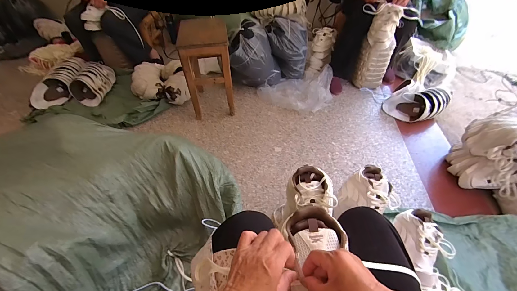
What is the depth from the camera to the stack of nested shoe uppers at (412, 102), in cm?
127.0
